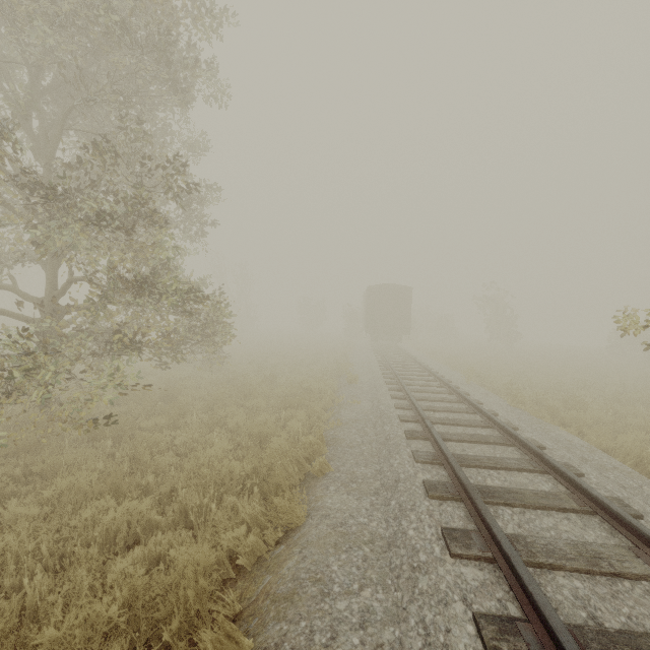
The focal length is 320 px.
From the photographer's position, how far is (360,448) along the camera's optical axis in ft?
20.0

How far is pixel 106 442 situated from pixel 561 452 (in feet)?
28.5

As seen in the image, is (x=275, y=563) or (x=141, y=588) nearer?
(x=141, y=588)

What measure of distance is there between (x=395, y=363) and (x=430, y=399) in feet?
24.6

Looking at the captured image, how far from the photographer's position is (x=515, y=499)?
414cm

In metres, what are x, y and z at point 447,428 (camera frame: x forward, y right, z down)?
(6.96, 2.62, 2.21)

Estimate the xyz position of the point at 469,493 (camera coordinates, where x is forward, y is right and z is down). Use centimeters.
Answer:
(392, 175, 203)

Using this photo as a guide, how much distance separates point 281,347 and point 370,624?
2267cm

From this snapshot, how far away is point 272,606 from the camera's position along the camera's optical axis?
9.39 feet

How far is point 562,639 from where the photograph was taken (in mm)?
2127

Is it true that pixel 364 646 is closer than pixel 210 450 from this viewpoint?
Yes

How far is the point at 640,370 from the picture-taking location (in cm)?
1842

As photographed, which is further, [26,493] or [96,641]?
[26,493]

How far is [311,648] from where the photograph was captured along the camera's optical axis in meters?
2.40

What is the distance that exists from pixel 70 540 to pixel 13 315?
245 inches

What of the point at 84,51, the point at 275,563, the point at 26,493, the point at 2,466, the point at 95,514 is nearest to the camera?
the point at 275,563

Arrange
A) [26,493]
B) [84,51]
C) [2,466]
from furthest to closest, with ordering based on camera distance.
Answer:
[84,51] → [2,466] → [26,493]

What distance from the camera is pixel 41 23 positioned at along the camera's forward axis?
5742 millimetres

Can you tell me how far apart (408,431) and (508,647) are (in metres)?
4.31

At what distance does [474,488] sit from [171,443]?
609 centimetres

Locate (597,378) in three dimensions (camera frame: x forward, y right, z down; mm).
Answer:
(16281, 13661, 2671)

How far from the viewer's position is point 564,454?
19.1ft

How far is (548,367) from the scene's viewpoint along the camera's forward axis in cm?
2008
